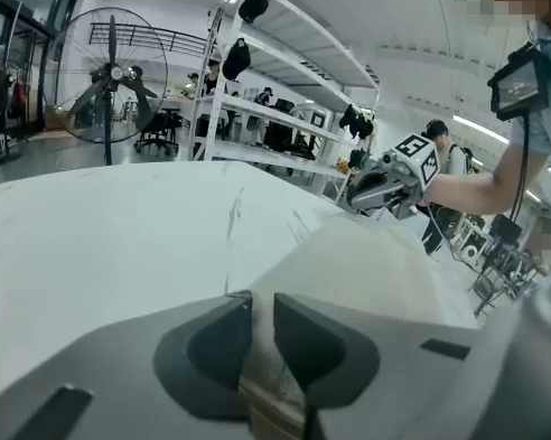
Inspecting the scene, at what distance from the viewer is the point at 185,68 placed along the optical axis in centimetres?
409.2

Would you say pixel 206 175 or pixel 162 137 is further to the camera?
pixel 162 137

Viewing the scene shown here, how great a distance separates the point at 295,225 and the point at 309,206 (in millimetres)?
113

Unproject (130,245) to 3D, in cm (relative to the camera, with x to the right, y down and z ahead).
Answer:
(-14.1, 2.7, 13.2)

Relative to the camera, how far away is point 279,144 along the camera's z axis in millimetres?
2571

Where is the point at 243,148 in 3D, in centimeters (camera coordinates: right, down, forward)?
(-29.3, -67.1, 148.1)

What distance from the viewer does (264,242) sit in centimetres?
20.8

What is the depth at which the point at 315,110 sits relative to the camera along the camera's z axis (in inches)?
60.95

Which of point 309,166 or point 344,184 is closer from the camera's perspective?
point 309,166

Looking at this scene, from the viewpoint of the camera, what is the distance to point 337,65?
146.2 centimetres

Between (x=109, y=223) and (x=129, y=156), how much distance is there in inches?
88.50

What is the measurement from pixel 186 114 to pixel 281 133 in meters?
1.490

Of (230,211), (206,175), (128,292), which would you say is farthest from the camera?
(206,175)

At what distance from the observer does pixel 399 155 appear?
0.270 metres

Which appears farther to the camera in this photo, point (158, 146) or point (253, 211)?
point (158, 146)

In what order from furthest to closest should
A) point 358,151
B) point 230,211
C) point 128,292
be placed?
1. point 358,151
2. point 230,211
3. point 128,292

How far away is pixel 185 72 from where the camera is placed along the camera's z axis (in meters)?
4.151

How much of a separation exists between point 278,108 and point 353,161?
1.504 metres

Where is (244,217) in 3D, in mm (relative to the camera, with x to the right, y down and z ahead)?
(-45, -3, 246)

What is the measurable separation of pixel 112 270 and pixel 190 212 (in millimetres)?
127

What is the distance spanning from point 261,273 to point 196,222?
0.352 ft

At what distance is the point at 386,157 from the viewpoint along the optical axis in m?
0.291

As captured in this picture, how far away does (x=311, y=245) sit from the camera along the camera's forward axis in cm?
22.6
